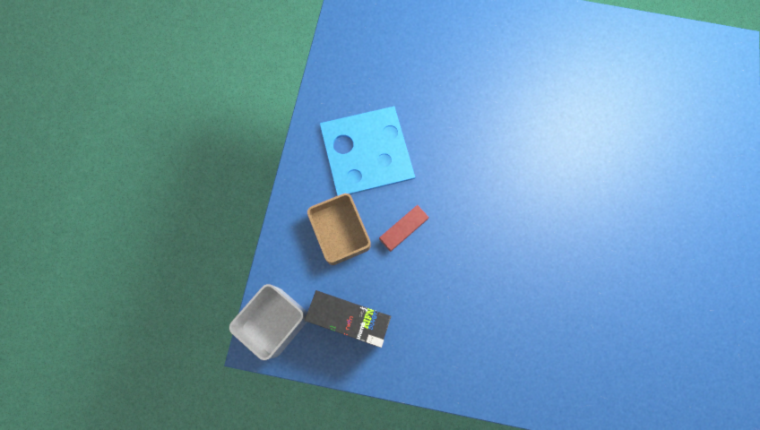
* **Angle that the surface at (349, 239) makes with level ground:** 0°
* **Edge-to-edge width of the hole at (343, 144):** 4.6 cm
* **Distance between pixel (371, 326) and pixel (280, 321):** 20.4 cm
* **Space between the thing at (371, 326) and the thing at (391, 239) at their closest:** 12.7 cm
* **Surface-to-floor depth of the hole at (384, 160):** 0.5 cm
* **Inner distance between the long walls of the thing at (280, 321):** 9.0 cm
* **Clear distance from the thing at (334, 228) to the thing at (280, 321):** 10.2 cm
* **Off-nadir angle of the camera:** 14°
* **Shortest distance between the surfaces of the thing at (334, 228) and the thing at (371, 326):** 6.2 cm
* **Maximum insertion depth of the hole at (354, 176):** 0.7 cm
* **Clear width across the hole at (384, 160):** 3.2 cm
